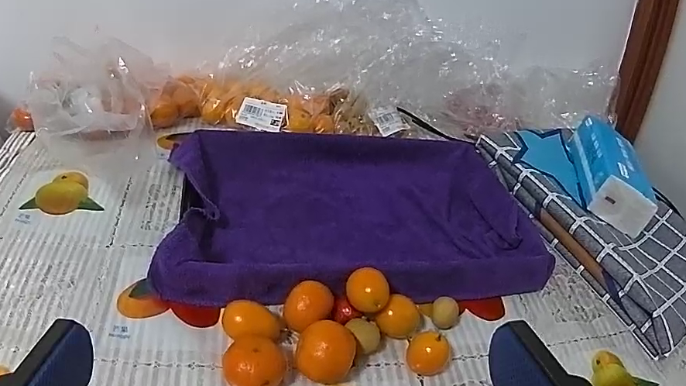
**From this photo, how wide is the small orange located at x=328, y=347? Round it.**
4 cm

**Identify whichever of the purple towel and the small orange located at x=328, y=347 lies farther from the camera.**
the purple towel

